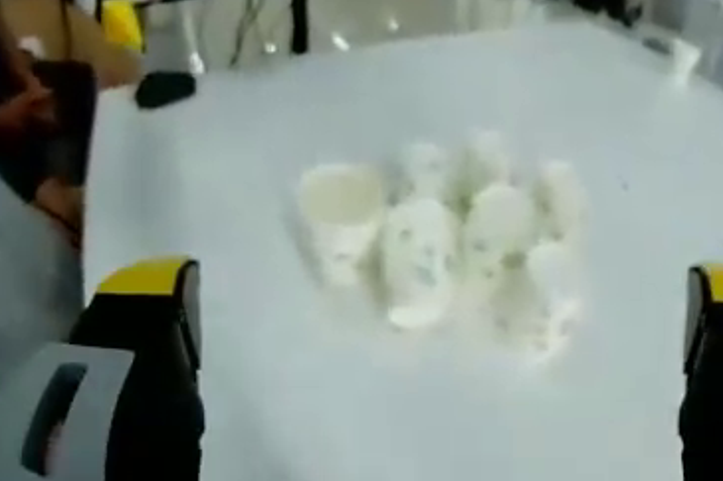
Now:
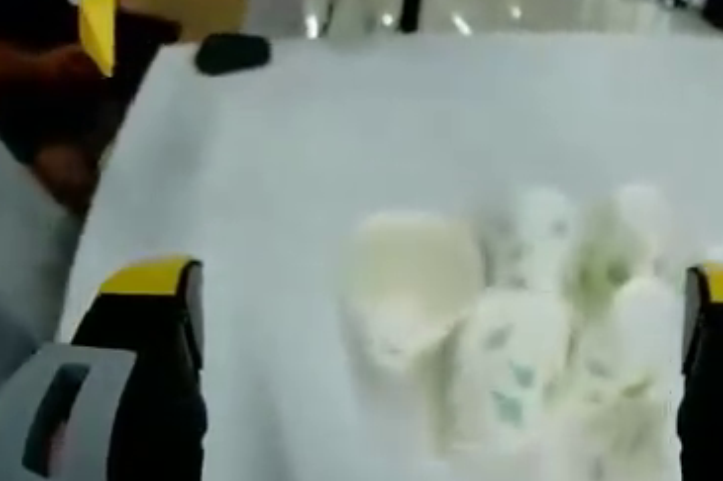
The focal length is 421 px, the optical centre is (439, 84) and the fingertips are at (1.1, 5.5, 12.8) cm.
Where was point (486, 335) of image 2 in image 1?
[397, 232]
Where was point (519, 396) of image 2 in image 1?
[429, 267]
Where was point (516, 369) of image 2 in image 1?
[422, 250]
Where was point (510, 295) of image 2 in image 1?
[408, 207]
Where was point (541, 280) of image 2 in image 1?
[427, 196]
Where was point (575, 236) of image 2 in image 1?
[448, 170]
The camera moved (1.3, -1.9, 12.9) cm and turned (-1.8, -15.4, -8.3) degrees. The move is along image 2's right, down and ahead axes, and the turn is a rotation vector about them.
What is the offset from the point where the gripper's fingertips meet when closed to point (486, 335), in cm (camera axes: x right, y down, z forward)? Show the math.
In image 1: (397, 232)
Lens distortion: too large to triangulate
Estimated depth ≈ 17.8 cm
Right of the camera ≈ 2.3 cm
Down from the camera ≈ 12.3 cm
Offset = (right, down, depth) - fingertips = (2.3, 12.3, 17.8) - (1.1, 5.5, 12.8) = (1.2, 6.8, 5.0) cm
Would the fingertips close on that exact spot? no
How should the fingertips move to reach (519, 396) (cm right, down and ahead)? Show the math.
In image 1: (429, 267)
Lens distortion: too large to triangulate
Estimated depth ≈ 15.4 cm
Right of the camera ≈ 3.8 cm
Down from the camera ≈ 14.6 cm
Offset = (right, down, depth) - fingertips = (3.8, 14.6, 15.4) - (1.1, 5.5, 12.8) = (2.7, 9.1, 2.6) cm
Would the fingertips close on that exact spot? no
